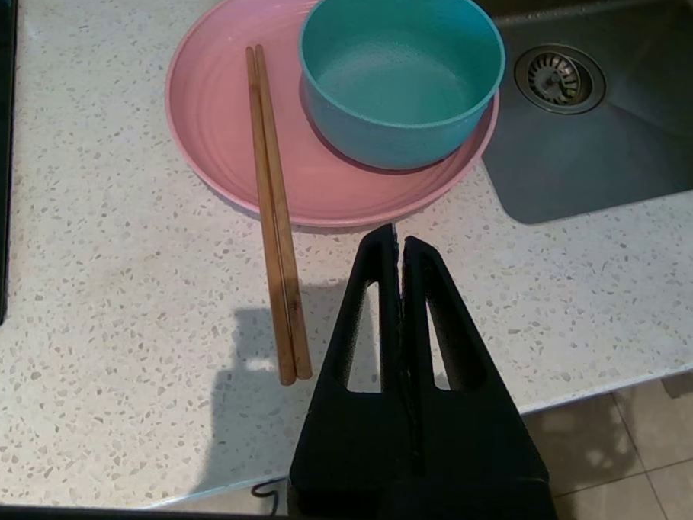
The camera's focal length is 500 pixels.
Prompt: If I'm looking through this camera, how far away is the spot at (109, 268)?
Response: 28.6 cm.

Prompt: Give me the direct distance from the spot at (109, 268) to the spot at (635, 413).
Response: 114.3 cm.

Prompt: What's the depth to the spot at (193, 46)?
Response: 31.8 cm.

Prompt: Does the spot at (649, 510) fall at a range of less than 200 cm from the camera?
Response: Yes.

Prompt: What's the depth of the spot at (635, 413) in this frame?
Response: 106.8 cm.

